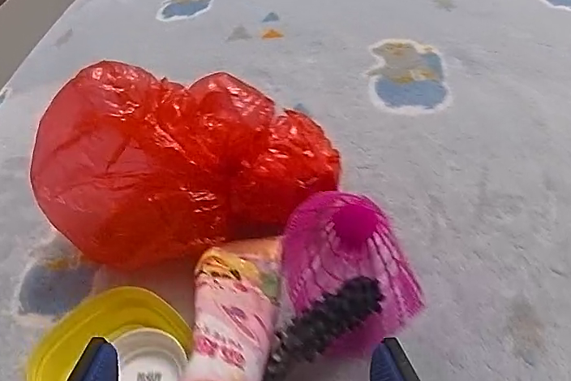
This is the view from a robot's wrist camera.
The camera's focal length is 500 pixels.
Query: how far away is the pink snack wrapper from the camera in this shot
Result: 7.6 in.
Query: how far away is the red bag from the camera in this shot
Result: 8.6 in.
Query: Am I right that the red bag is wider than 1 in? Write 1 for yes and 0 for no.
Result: 1
